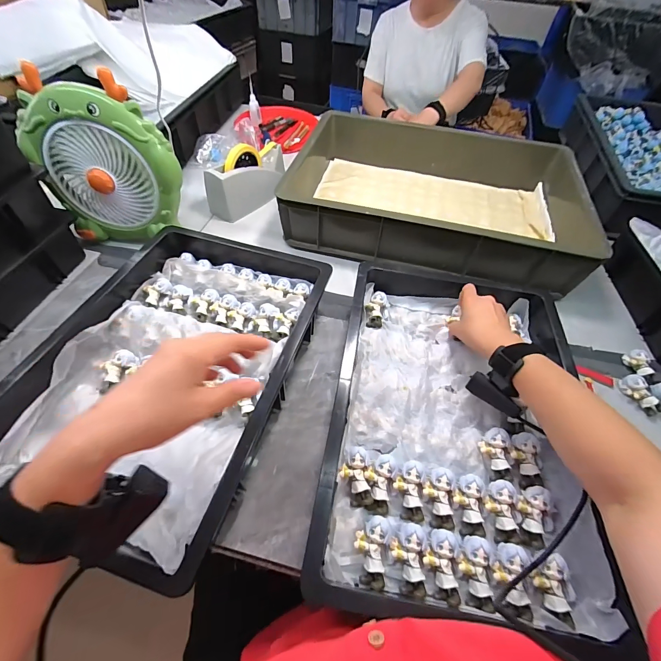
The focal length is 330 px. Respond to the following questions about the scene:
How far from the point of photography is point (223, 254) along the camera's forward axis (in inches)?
23.90

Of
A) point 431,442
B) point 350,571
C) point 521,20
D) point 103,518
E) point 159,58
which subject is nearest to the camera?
point 103,518

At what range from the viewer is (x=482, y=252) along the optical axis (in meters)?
0.600

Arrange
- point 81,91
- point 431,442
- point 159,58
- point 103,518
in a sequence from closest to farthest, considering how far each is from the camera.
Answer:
point 103,518 < point 431,442 < point 81,91 < point 159,58

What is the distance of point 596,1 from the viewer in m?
1.320

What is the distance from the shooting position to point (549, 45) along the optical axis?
1535 mm

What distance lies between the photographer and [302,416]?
1.578 ft

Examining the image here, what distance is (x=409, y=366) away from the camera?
19.66 inches

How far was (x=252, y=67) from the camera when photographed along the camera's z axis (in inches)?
57.32

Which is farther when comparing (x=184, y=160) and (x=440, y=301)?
(x=184, y=160)

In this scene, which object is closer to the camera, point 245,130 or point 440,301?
point 440,301

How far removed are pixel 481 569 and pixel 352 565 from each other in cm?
13.2

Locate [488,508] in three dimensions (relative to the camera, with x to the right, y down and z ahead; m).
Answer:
(0.183, 0.205, 0.378)

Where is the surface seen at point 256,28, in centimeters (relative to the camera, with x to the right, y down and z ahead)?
(-43.0, -176.6, 191.5)

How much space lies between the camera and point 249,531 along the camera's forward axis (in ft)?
1.282

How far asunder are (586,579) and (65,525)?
1.561 ft

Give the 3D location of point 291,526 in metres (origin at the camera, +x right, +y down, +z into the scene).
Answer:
(-0.048, 0.240, 0.401)

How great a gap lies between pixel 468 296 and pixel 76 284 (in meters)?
0.719

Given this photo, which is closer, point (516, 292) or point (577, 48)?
point (516, 292)

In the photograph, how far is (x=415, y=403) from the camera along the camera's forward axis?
18.21 inches

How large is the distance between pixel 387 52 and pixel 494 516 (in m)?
1.312

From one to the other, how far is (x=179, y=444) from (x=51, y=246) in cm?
46.2

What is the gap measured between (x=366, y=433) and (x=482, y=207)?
61.7cm
